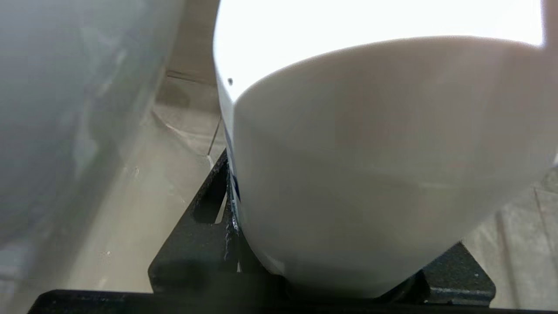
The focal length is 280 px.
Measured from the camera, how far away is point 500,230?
1.332 feet

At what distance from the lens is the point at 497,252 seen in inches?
15.20

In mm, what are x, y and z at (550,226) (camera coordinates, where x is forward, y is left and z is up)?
(420, -421, -106)

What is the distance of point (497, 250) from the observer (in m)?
0.388

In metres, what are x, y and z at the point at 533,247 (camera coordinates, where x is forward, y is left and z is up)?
(0.399, -0.375, -0.133)

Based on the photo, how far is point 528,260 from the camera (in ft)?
1.274

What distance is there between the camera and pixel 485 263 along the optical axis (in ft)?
1.248

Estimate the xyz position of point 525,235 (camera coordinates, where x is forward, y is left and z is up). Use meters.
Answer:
(0.408, -0.371, -0.117)

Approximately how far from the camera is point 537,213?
42.9 centimetres

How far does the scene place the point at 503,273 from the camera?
373 millimetres

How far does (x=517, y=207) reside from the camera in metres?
0.431

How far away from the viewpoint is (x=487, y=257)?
14.86 inches
